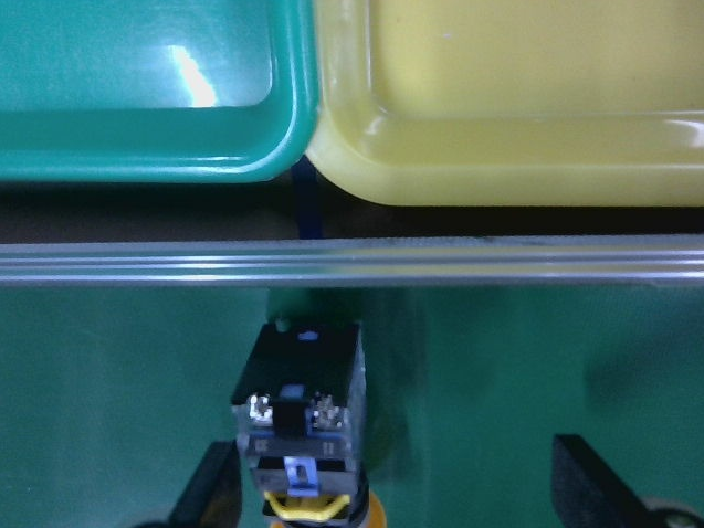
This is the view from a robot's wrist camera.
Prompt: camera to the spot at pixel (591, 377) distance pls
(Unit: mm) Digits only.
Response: 159

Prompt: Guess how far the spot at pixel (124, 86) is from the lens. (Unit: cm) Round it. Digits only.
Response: 19

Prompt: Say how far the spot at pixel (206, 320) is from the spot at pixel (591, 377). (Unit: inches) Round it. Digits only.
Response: 5

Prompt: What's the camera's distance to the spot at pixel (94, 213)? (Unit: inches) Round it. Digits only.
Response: 9

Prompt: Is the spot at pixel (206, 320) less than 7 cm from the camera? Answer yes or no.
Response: no

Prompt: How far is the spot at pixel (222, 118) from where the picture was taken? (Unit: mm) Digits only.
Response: 184

